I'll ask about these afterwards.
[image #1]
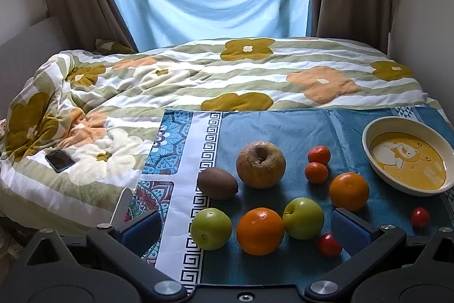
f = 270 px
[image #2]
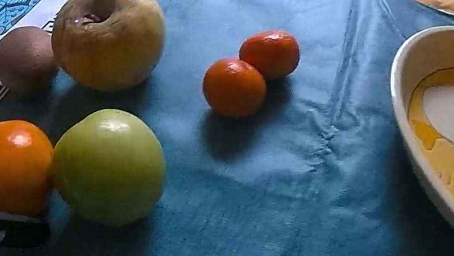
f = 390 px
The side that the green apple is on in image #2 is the left.
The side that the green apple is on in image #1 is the right.
